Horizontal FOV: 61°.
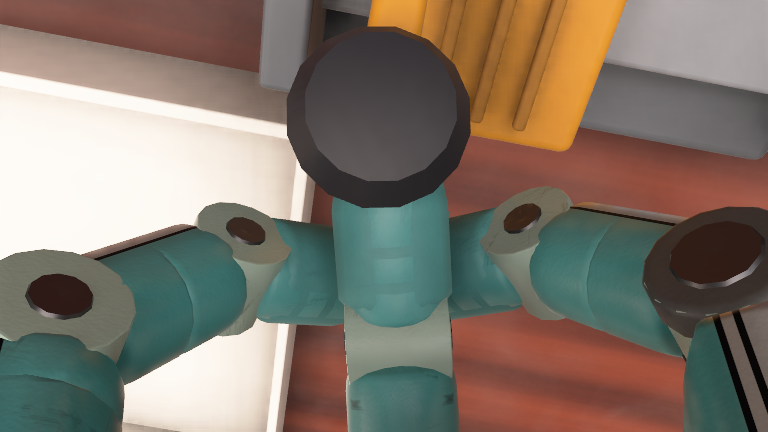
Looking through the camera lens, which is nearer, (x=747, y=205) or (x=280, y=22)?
(x=280, y=22)

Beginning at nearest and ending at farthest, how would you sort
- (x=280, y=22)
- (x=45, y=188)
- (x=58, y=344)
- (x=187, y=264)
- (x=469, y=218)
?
(x=58, y=344)
(x=187, y=264)
(x=469, y=218)
(x=280, y=22)
(x=45, y=188)

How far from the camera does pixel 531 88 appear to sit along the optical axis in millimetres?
143

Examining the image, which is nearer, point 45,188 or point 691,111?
point 691,111

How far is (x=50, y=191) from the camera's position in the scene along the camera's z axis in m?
0.25

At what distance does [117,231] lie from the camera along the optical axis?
26.0 cm

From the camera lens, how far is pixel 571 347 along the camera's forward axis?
28.1cm

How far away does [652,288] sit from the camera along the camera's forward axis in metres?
0.08

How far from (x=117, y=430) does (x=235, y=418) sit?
0.868 ft

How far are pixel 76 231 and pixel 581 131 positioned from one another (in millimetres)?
198

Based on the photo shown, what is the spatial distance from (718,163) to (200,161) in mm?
184

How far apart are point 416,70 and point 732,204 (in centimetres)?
19.5

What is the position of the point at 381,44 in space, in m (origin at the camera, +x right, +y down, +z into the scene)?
(0.000, -0.022, 0.085)

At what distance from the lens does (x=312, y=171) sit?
88 millimetres

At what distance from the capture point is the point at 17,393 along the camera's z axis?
6.4 cm

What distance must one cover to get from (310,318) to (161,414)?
0.24 m

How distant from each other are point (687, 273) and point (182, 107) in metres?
0.15

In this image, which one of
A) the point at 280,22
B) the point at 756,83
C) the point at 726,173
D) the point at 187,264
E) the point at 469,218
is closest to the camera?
the point at 187,264

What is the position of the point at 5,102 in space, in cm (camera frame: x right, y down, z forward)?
(-13.4, -4.0, 23.0)

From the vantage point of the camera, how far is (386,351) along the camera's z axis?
3.89 inches

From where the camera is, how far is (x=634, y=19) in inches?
6.77

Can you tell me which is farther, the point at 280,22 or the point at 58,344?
the point at 280,22

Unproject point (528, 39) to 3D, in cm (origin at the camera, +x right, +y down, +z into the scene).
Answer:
(3.1, -3.8, 14.1)
